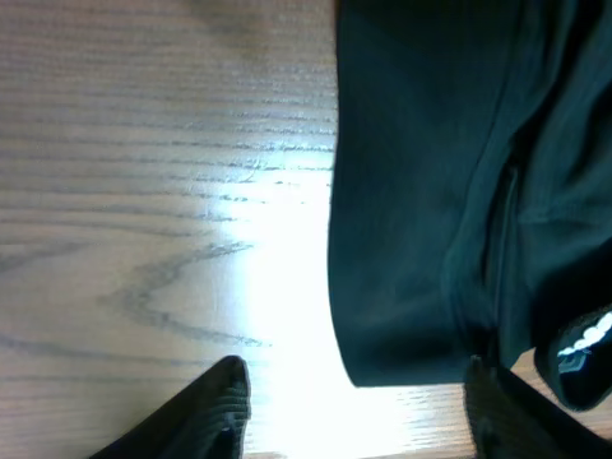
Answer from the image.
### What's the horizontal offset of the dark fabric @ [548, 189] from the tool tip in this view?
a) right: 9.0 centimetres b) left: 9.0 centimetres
a)

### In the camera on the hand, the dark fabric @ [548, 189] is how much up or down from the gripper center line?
up: 0.4 centimetres

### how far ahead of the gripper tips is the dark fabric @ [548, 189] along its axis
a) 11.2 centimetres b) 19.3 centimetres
a)

